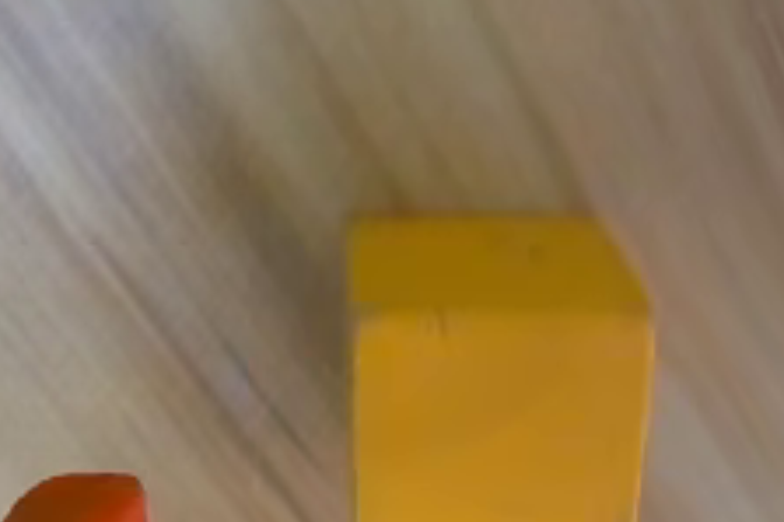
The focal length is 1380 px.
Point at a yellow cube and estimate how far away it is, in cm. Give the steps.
Pixel: (498, 324)
Edges: (355, 390), (649, 390)
Size in the image = 649 - 355 = 294 px
Real size ≈ 3.9 cm
Distance = focal length × real size / size in the image = 1380 × 3.9 / 294 = 18.3 cm
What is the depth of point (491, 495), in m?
0.19
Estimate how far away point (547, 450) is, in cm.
18.5
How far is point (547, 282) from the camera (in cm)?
18.9
